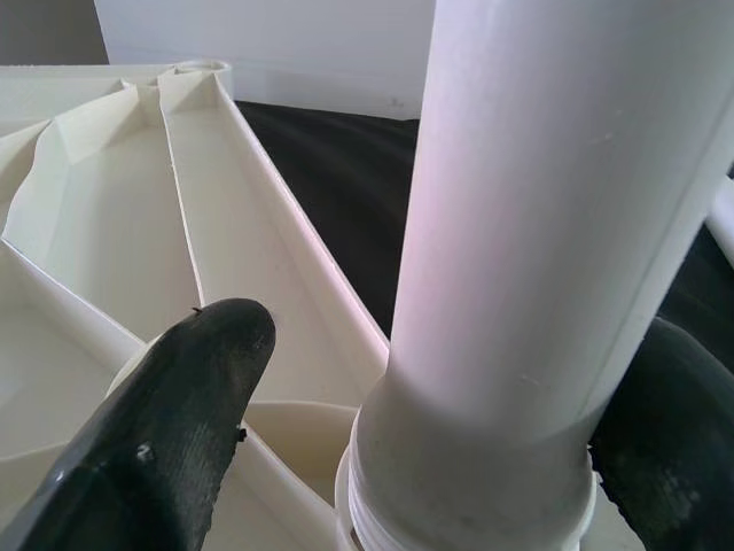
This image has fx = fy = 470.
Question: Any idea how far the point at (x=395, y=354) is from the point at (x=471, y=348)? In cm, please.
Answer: 1.7

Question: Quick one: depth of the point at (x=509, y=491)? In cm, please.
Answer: 6.9

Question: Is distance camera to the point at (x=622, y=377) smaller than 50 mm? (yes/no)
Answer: No

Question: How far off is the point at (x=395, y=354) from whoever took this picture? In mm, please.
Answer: 75

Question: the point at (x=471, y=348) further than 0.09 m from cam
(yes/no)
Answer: No

